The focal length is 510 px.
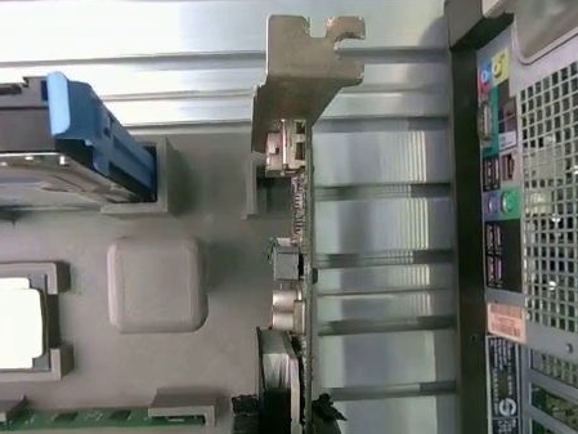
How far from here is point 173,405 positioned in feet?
0.864

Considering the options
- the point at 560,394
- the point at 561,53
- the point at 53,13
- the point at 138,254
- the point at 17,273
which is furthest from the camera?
the point at 53,13

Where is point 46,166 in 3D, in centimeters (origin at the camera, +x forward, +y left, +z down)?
(14.8, 7.2, -1.5)

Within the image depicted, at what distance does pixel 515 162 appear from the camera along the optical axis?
10.19 inches

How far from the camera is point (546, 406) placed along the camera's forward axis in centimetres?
26.5

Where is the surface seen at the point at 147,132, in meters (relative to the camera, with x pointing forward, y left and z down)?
(0.297, 0.083, -0.050)

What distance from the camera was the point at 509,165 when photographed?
0.266 meters

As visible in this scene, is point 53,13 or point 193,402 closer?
point 193,402

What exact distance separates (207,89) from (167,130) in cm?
3.3

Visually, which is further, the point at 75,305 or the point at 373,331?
the point at 373,331

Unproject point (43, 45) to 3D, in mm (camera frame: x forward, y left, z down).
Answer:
(295, 143, -100)

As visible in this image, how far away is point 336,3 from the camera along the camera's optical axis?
0.310m

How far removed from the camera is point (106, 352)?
0.914ft

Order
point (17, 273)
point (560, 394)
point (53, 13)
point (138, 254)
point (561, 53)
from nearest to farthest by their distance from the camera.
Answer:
point (138, 254) < point (561, 53) < point (560, 394) < point (17, 273) < point (53, 13)

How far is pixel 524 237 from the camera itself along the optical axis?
25.1 centimetres

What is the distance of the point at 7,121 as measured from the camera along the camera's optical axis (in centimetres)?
13.6

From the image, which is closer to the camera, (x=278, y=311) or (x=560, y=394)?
(x=278, y=311)

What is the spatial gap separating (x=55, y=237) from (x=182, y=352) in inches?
3.80

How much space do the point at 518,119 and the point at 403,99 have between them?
0.073 metres

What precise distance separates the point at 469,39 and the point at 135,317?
0.763 feet

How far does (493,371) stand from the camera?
0.946ft

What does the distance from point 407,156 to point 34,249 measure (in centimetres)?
22.2

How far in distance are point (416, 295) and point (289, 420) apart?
186mm
